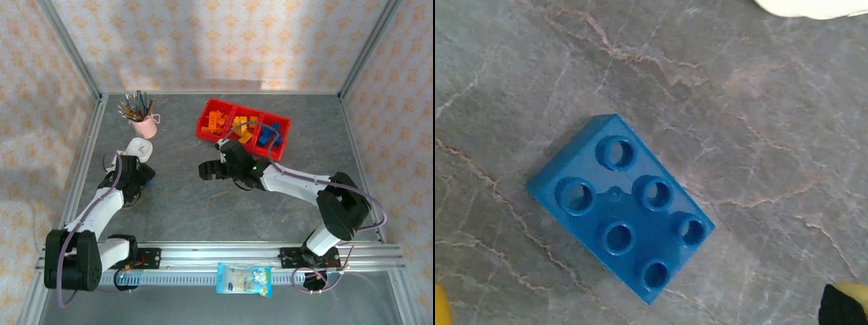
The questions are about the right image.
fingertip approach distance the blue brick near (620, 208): 2.6cm
